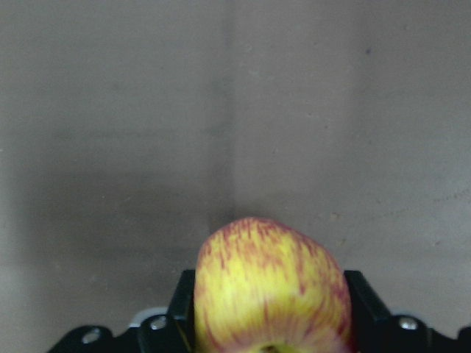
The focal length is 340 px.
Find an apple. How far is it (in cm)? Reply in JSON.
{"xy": [272, 294], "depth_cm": 10.9}
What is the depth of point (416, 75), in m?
0.158
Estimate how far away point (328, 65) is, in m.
0.155
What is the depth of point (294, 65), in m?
0.154
